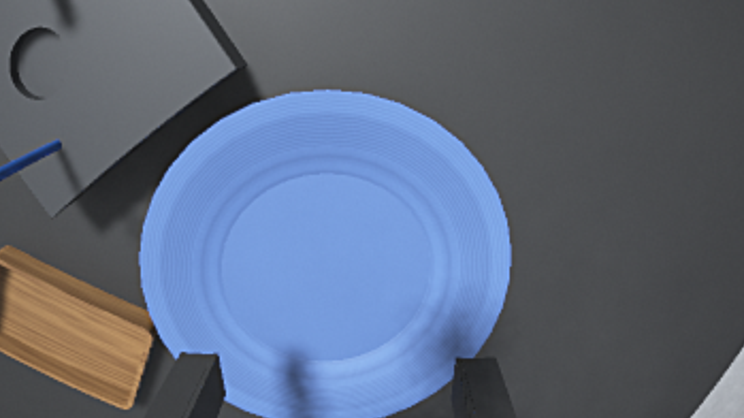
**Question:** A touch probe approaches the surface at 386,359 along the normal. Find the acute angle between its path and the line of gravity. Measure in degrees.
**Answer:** 21

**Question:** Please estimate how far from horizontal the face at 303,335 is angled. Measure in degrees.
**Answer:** 0

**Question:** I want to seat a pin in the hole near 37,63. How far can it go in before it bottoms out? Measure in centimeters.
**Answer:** 0.8

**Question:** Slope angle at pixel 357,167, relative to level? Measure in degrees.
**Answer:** 21

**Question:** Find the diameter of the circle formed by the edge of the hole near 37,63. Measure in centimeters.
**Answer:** 3.4

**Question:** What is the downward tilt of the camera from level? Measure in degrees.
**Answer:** 70

